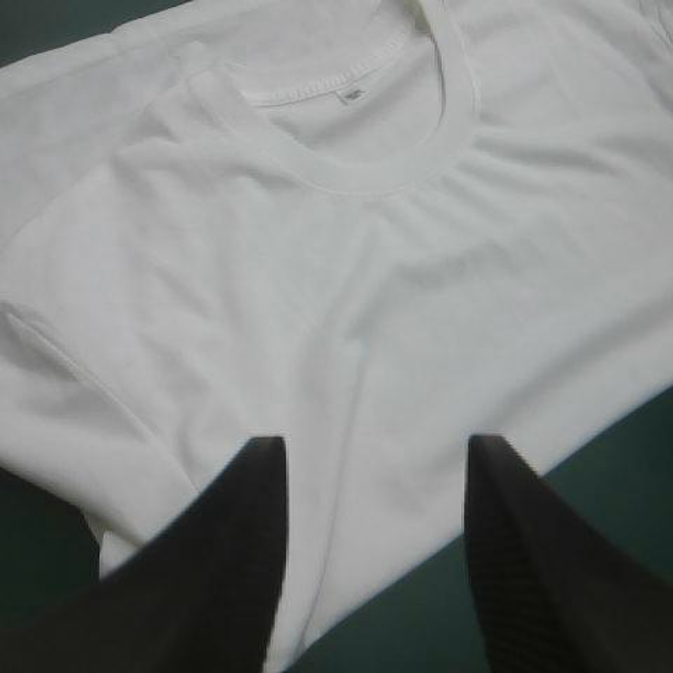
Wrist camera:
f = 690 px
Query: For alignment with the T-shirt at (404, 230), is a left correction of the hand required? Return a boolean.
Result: False
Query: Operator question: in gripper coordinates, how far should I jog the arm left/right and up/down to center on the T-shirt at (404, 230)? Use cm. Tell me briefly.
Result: Shift 1.9 cm right and 3.6 cm down.
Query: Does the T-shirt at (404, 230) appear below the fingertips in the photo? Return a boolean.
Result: False.
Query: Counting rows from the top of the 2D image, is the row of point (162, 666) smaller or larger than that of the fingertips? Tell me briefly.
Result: The row number is larger for point (162, 666).
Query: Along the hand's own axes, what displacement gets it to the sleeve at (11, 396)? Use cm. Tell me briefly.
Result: Go 17.6 cm left, 9.1 cm down and 20.1 cm forward.
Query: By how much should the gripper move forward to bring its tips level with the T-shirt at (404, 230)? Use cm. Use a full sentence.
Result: To be level with the T-shirt at (404, 230), the gripper must still advance 30.7 cm.
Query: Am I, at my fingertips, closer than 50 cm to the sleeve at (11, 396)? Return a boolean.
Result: True
